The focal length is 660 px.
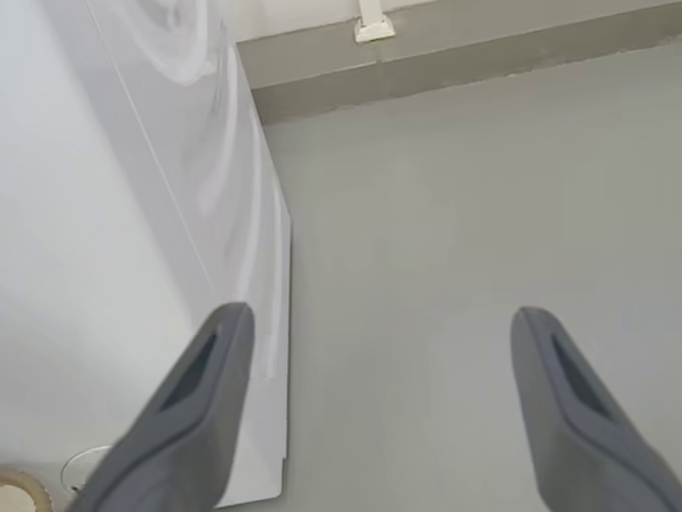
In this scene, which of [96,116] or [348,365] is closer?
[96,116]

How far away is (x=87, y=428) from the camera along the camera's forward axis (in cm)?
47.6

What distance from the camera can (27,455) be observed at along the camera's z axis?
493 mm

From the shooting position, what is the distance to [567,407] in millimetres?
87

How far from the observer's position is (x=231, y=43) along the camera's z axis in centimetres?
68.1

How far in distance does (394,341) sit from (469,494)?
18.3cm

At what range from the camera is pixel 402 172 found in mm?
912

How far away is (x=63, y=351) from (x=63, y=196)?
4.81 inches

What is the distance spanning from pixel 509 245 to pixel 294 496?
363mm

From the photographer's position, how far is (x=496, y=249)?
2.463 feet

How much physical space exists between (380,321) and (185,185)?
324 millimetres

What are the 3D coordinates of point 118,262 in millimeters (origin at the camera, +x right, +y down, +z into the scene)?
(-126, 3, 379)

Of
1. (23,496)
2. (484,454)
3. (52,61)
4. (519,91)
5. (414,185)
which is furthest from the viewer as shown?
(519,91)

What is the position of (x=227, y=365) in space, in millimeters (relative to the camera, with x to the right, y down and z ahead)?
(-15, 14, 90)

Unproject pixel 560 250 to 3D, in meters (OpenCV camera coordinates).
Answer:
(0.242, -0.006, 0.728)

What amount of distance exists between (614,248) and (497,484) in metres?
0.313

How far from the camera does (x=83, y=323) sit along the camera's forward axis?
408 mm

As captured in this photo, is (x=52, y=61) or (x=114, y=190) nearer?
(x=52, y=61)

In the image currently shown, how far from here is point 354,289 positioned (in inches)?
29.54

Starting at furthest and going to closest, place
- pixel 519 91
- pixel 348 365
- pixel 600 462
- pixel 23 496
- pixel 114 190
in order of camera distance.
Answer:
pixel 519 91, pixel 348 365, pixel 23 496, pixel 114 190, pixel 600 462

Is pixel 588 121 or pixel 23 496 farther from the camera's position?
pixel 588 121

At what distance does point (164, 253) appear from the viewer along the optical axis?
1.252 ft

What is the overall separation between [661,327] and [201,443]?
0.627 metres
